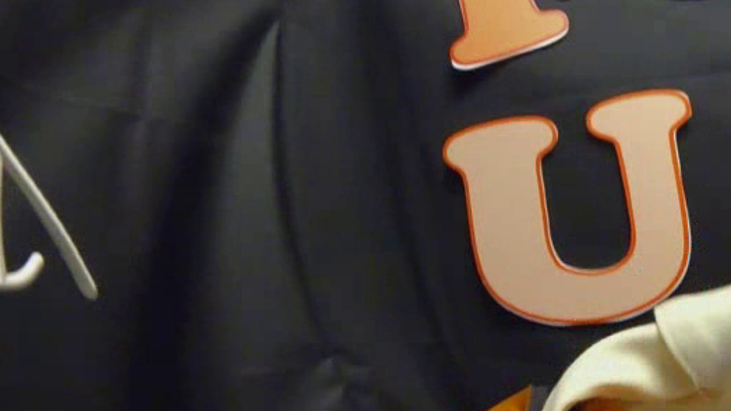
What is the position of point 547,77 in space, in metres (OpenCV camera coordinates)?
(0.239, -0.202, 0.549)

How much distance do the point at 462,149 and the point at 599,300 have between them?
0.296 m

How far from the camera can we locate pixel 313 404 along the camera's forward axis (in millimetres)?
587

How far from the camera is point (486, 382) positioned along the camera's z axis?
576 millimetres

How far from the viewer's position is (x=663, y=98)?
44.6cm

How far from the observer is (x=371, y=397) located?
61.7cm

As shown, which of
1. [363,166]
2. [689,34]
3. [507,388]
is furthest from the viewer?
[363,166]

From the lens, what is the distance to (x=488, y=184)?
57.8 cm

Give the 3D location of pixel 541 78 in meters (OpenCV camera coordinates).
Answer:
(0.233, -0.200, 0.554)

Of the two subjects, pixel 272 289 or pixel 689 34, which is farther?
pixel 272 289

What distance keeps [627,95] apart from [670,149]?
0.101m

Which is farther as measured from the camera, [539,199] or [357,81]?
[357,81]

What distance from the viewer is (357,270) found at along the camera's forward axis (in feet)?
2.196

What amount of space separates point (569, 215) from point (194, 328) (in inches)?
20.50

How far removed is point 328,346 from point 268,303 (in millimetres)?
112

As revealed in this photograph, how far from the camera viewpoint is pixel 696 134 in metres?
0.423

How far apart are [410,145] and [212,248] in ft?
1.126

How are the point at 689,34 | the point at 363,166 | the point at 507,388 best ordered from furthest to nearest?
the point at 363,166 > the point at 507,388 > the point at 689,34

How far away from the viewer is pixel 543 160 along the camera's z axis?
21.44 inches

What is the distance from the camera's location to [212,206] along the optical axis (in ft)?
2.094

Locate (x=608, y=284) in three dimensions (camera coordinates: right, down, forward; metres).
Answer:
(0.286, 0.116, 0.473)

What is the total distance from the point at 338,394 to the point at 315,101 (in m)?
0.527

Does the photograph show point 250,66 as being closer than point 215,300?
No
